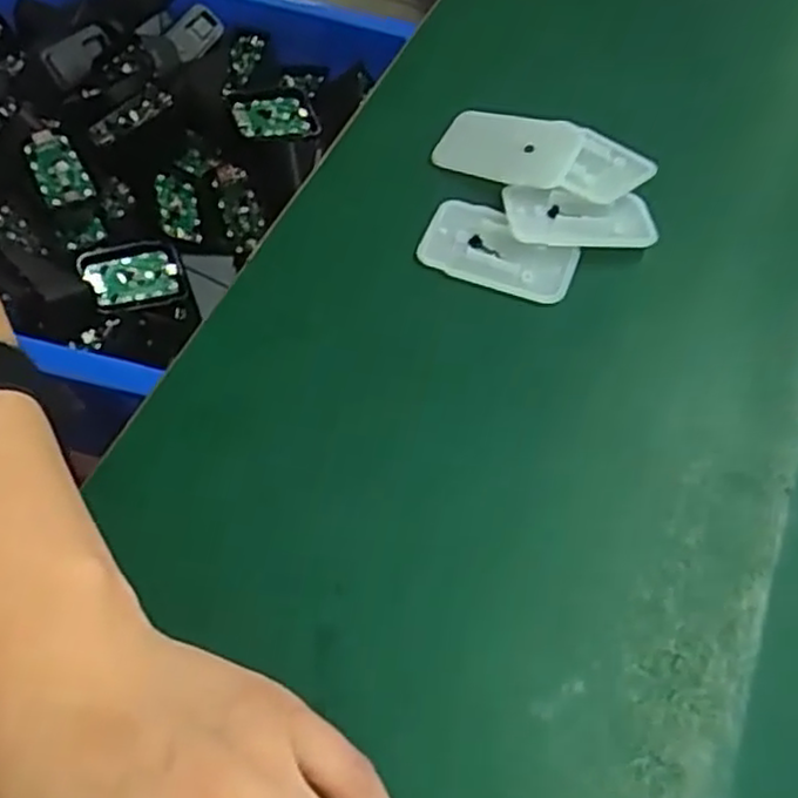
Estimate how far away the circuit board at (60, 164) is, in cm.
55.0
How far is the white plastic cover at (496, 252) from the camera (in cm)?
35.6
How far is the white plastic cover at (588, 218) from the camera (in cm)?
35.9
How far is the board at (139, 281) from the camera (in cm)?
55.5
